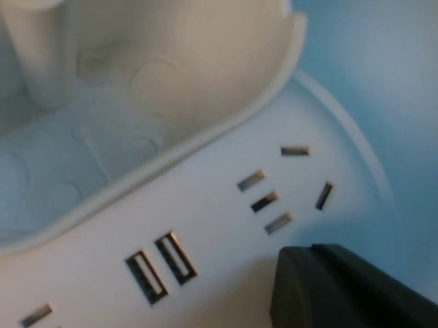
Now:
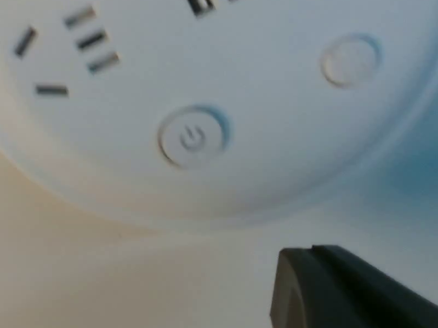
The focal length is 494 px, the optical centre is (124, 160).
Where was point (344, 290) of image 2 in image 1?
on the gripper
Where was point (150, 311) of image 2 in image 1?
out of view
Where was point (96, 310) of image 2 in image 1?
out of view
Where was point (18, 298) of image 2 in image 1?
out of view
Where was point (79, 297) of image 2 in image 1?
out of view
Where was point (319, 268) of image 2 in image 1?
on the gripper
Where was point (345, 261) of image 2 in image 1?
on the gripper
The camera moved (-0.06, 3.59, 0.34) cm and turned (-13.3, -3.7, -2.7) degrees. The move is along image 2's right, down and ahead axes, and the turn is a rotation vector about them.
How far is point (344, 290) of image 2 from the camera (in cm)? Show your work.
In image 1: it moves with the camera, so can't triangulate
Depth ≈ 9.7 cm
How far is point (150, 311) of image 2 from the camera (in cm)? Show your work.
In image 1: out of view, so can't triangulate
Depth ≈ 13.1 cm
